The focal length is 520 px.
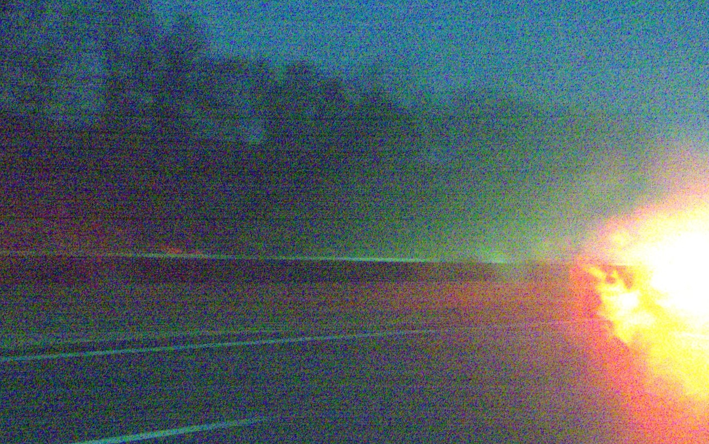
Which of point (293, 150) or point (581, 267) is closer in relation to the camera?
point (581, 267)

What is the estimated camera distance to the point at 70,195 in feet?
111

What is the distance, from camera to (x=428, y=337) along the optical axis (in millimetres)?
9176

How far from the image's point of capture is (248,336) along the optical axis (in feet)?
28.8

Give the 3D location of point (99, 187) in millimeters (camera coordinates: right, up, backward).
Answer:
(-17060, 2171, -34938)

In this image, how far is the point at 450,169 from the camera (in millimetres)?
65873

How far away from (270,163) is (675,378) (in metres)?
42.2

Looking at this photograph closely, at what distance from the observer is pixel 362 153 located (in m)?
50.6

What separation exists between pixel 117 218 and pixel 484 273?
27.5 metres

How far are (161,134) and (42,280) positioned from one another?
44.4m

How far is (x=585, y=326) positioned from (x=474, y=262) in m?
3.31

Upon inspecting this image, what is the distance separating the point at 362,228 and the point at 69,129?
27.2 metres

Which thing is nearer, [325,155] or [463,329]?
[463,329]

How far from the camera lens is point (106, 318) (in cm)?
884

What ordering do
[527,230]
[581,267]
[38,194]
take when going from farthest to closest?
[527,230] → [38,194] → [581,267]

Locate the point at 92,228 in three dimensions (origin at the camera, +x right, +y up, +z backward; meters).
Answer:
(-16.69, -0.40, -33.13)

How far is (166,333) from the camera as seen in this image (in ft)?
29.9

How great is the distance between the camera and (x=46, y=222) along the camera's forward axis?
31.0 metres

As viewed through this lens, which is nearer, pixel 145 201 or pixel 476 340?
pixel 476 340

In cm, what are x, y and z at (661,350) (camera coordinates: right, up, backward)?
(356, -143, -594)

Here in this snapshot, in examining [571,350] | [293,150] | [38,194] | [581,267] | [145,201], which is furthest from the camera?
[293,150]

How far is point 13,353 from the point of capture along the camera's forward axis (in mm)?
7088

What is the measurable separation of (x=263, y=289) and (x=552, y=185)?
70.5 m
